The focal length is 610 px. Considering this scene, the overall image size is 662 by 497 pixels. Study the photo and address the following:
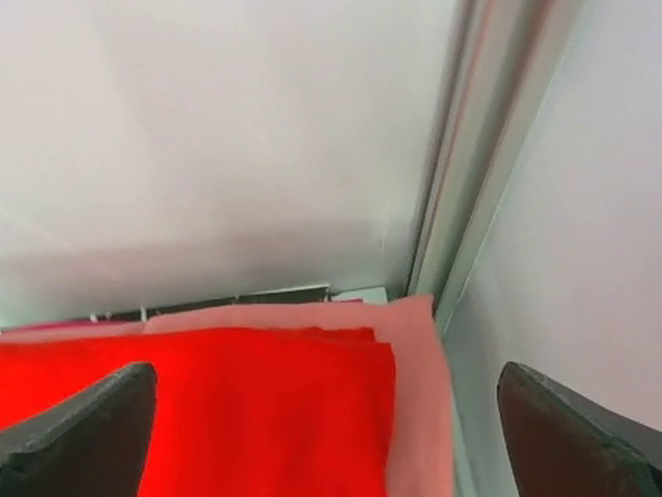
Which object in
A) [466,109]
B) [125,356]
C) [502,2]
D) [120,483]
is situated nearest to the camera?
[120,483]

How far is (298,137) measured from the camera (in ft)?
0.882

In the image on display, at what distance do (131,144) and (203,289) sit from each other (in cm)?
14.5

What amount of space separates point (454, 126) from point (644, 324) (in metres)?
0.105

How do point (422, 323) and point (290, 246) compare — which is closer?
point (422, 323)

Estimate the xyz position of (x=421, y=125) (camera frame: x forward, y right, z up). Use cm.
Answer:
(27.1, 3.9, 5.3)

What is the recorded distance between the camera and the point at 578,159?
19.6cm

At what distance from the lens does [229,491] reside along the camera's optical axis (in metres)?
0.225

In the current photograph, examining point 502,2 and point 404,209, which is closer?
point 502,2

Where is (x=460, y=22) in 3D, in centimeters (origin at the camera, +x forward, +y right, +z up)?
(21.3, 4.4, 7.6)

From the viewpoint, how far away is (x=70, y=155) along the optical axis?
10.19 inches

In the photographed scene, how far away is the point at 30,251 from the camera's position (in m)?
0.321

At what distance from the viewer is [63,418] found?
0.106 m

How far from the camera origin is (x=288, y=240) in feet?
1.134

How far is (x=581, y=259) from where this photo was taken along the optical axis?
0.668 feet

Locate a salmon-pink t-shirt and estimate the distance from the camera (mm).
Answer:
(422,480), 261 mm

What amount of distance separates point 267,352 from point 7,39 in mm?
144

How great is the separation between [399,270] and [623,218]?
0.710 feet
